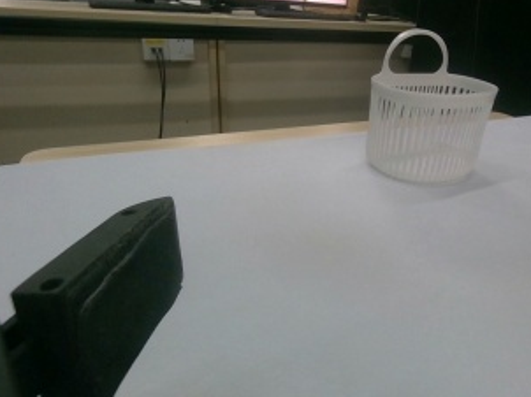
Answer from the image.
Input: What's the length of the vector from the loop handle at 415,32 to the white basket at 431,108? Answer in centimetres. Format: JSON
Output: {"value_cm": 10.6}
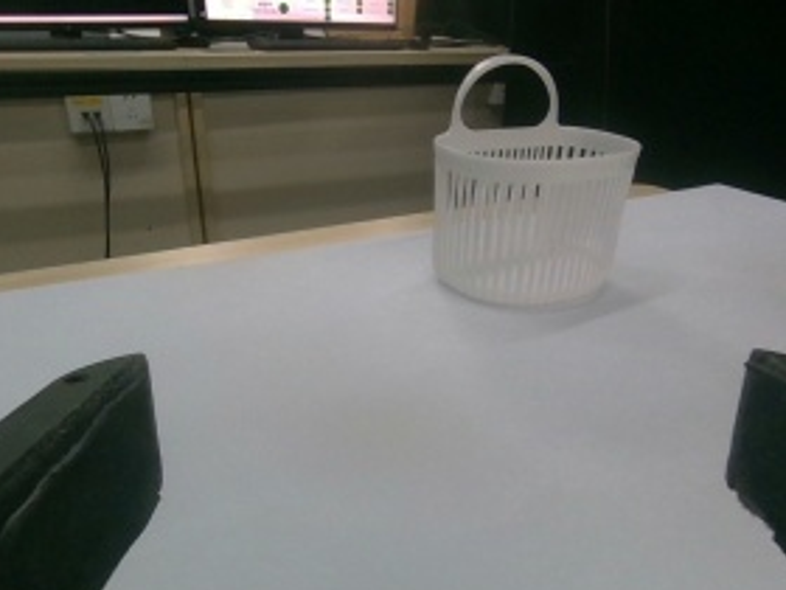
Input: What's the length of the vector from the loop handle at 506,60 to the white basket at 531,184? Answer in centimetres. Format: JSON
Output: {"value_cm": 10.6}
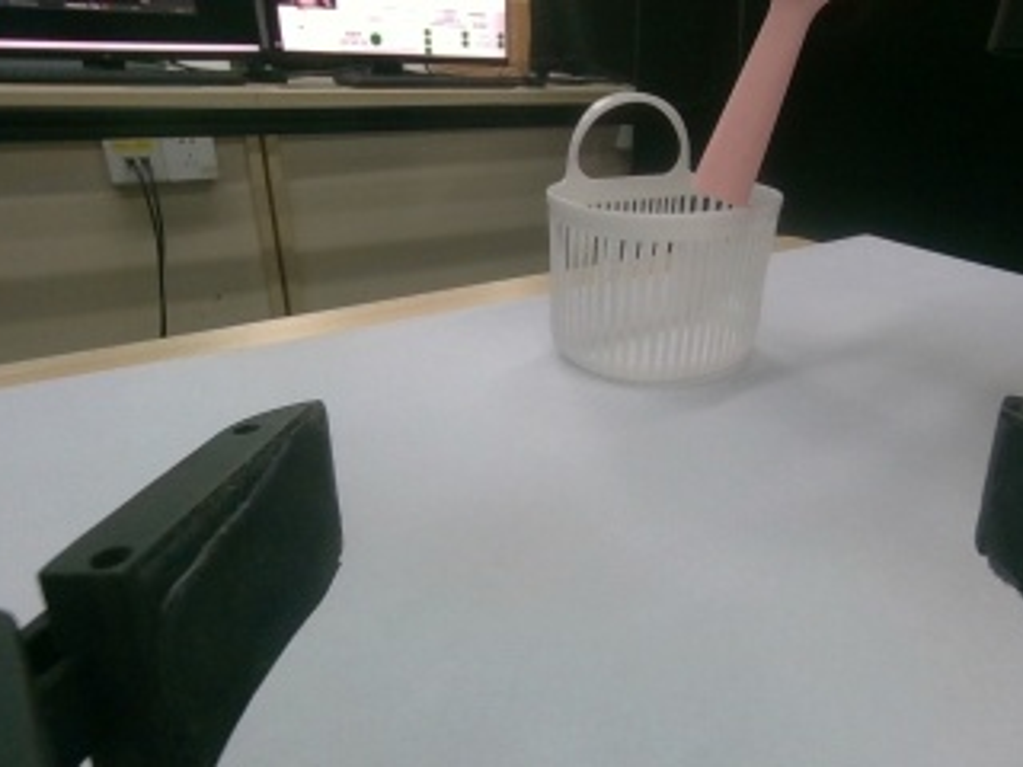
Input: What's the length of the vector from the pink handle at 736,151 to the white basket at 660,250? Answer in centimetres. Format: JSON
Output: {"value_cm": 6.6}
